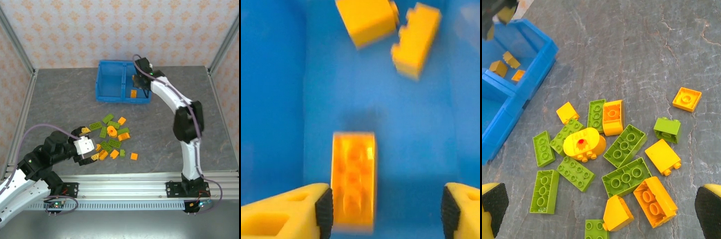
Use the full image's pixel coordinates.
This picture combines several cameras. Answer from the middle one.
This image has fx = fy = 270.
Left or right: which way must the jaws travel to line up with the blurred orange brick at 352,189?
left
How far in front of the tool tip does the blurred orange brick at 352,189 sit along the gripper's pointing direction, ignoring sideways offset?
75 millimeters
